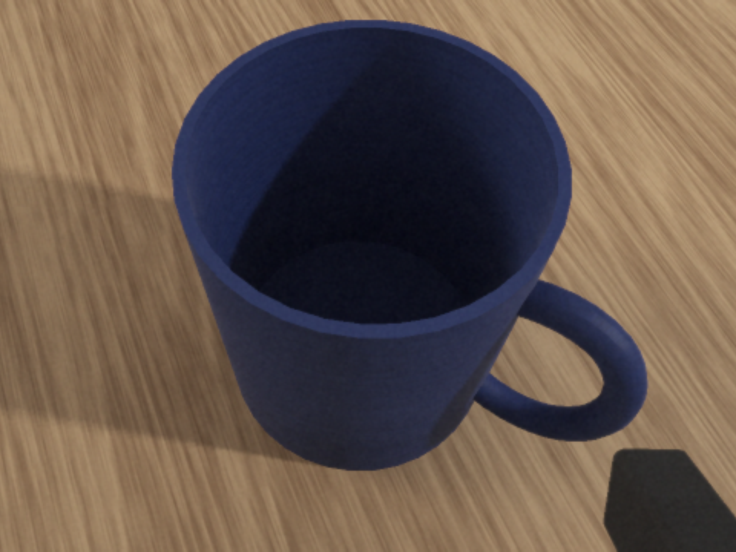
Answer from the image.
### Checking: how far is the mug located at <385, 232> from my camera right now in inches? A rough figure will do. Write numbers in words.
Ten inches.

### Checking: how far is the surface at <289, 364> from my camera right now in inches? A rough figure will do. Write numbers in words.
Six inches.

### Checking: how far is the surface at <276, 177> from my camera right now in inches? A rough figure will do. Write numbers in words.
Eight inches.

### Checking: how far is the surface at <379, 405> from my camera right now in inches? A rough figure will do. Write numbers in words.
Seven inches.

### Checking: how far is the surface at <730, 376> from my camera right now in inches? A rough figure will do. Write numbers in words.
Ten inches.

